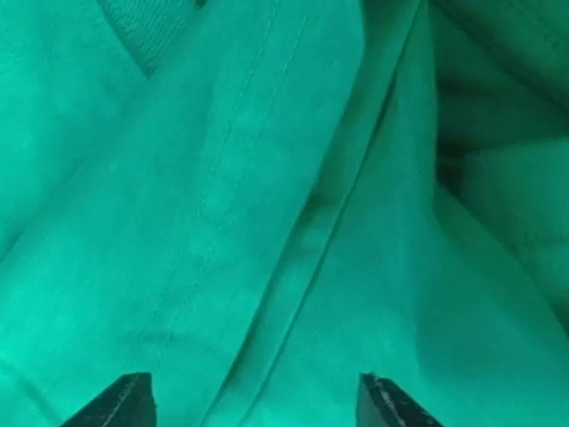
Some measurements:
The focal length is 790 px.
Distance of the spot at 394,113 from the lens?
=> 16.1 centimeters.
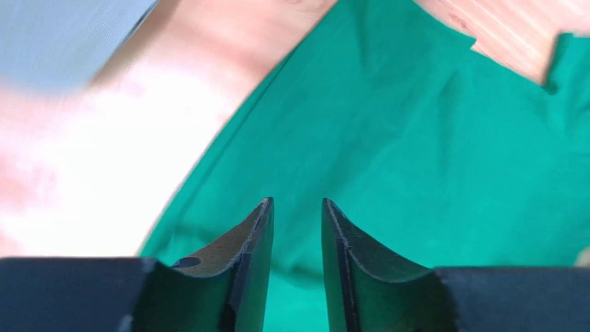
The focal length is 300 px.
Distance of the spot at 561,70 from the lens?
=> 34.2 centimeters.
